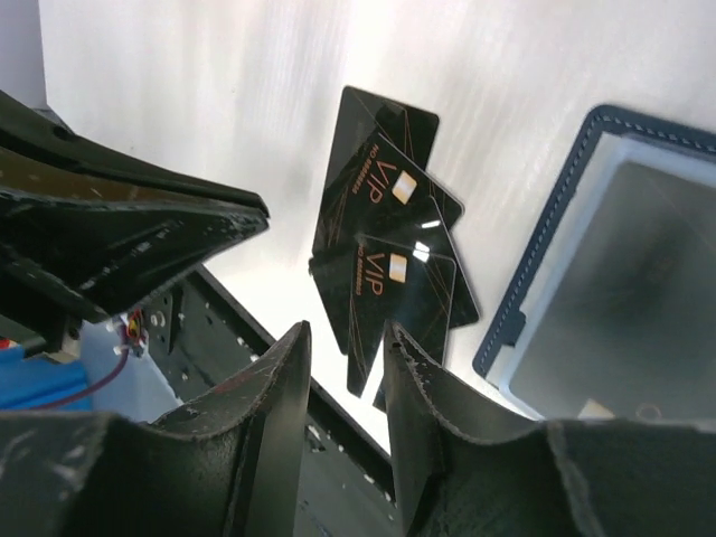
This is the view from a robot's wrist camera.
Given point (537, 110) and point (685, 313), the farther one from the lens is point (537, 110).
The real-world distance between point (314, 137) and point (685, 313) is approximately 16.4 cm.
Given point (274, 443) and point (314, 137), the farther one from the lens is point (314, 137).
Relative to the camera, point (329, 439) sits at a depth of 25.1 cm.
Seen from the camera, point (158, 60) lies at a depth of 30.2 cm.
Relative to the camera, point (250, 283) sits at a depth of 27.9 cm.
